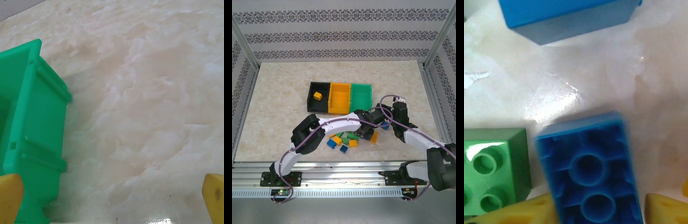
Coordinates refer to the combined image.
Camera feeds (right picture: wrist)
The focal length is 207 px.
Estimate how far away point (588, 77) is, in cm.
8.9
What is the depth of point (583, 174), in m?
0.081
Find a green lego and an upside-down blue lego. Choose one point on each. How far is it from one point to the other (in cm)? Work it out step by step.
Green lego: at (479, 170), depth ~ 7.5 cm
Upside-down blue lego: at (590, 178), depth ~ 8.0 cm
Gap across the image ~ 4.0 cm
Depth gap = 8.0 - 7.5 = 0.5 cm
Distance = sqrt(gap across the image**2 + depth gap**2) = sqrt(4.0**2 + 0.5**2) = 4.0 cm
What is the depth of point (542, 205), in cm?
7.6
